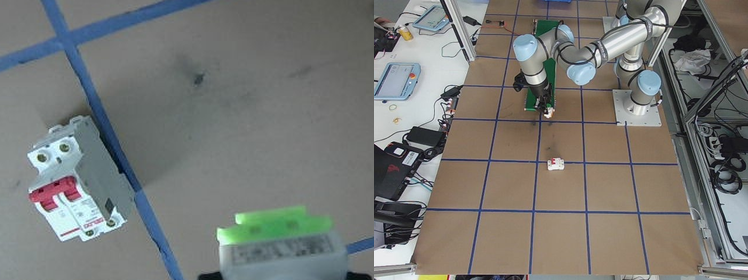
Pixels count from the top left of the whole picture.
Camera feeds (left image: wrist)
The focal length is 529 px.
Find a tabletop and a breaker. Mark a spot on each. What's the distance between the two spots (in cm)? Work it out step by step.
Tabletop: pixel (272, 70), depth ~ 39.2 cm
Breaker: pixel (74, 194), depth ~ 36.3 cm
Gap across the image ~ 16.3 cm
Depth gap = 39.2 - 36.3 = 2.9 cm
Distance = sqrt(gap across the image**2 + depth gap**2) = sqrt(16.3**2 + 2.9**2) = 16.6 cm
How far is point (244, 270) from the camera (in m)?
0.15
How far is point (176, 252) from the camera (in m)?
0.45
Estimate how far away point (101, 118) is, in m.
0.41
